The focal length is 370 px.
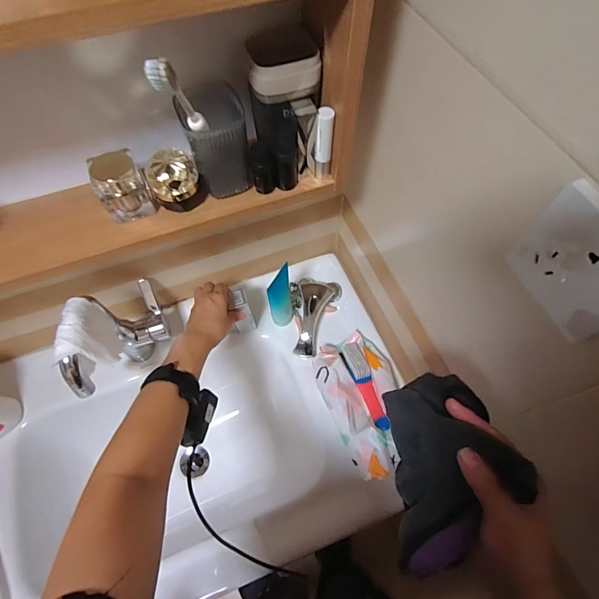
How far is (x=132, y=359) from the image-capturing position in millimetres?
675

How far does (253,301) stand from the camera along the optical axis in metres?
0.737

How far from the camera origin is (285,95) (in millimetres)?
357

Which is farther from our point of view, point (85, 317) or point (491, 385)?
point (85, 317)

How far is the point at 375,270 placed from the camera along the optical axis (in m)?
0.615

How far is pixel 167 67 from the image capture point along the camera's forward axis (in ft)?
0.813

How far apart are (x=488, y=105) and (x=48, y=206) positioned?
443mm

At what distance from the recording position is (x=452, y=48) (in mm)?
309

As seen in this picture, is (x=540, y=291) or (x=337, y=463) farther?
(x=337, y=463)

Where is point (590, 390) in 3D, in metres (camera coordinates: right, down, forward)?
(0.223, 0.070, 0.284)

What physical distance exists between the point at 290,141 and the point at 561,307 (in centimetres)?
28.0

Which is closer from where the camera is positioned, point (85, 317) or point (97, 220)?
point (97, 220)

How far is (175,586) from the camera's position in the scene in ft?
1.675

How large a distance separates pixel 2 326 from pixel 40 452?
0.720 ft

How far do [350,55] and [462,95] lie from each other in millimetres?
101

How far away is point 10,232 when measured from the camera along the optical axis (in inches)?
15.60

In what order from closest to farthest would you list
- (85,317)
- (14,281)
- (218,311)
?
(14,281) < (85,317) < (218,311)

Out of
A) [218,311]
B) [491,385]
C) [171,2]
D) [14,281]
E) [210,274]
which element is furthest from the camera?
[210,274]

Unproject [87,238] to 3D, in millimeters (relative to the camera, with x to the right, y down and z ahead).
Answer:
(-225, -64, 388)

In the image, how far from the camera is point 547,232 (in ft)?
0.878

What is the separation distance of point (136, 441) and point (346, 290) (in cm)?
47.3

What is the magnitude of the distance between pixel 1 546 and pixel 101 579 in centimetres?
48.8

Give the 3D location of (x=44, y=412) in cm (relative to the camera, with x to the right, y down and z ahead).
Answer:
(-43.8, 19.4, 62.4)
